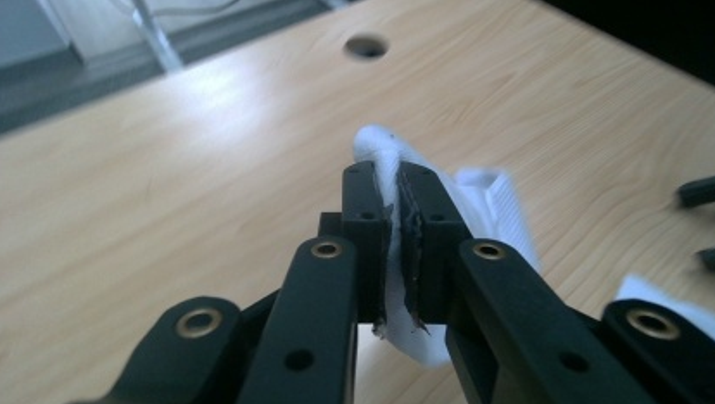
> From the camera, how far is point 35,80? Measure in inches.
Its depth is about 53.5 in.
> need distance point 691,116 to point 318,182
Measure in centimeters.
Approximately 37.6 cm.
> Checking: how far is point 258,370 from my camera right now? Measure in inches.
Approximately 2.0 in.
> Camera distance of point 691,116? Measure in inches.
About 14.5 in from the camera.
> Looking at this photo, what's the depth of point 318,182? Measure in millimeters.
Somewhere near 309 mm.
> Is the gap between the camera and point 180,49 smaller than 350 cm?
yes
